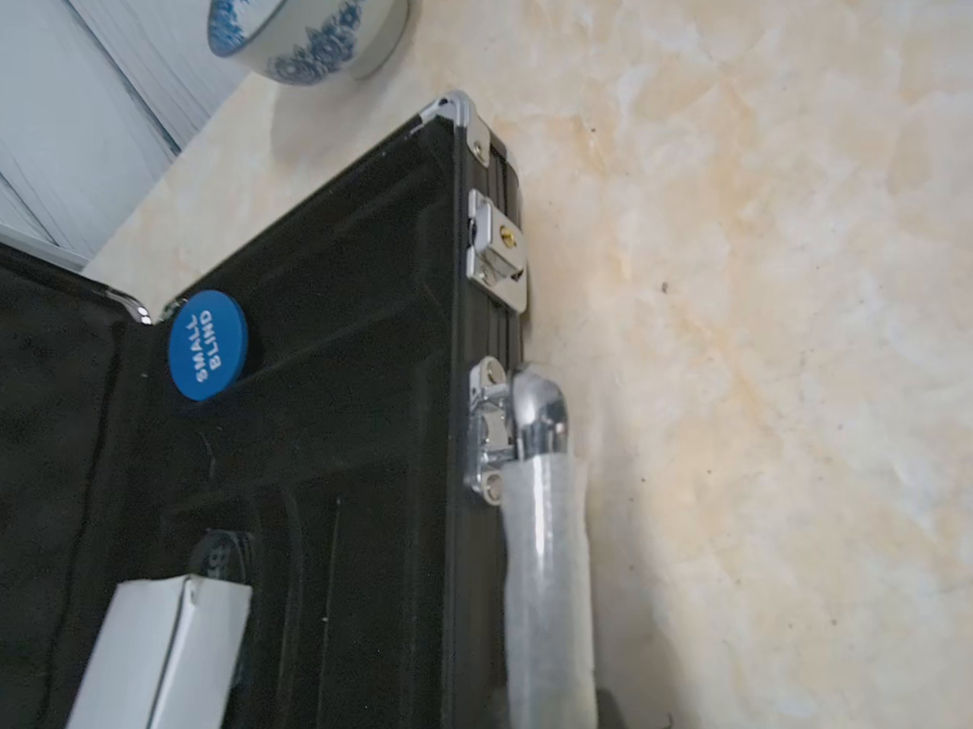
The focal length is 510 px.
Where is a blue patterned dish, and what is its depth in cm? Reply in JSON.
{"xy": [312, 5], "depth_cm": 21.9}
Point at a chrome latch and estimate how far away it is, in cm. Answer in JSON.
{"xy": [499, 246], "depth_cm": 13.7}
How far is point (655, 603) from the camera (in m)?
0.124
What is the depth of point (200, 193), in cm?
34.9
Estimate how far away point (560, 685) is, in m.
0.076
